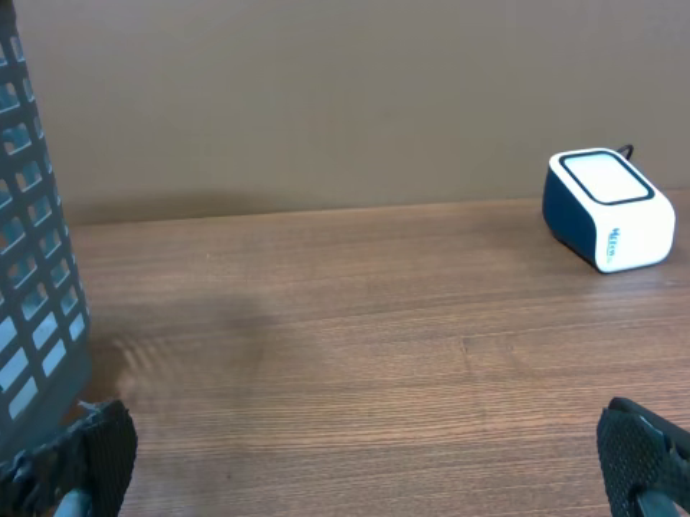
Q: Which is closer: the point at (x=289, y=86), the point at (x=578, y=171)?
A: the point at (x=578, y=171)
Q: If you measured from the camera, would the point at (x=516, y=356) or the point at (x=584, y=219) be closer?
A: the point at (x=516, y=356)
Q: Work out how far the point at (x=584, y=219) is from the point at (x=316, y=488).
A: ~35 cm
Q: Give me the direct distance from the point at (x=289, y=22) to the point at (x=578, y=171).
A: ~35 cm
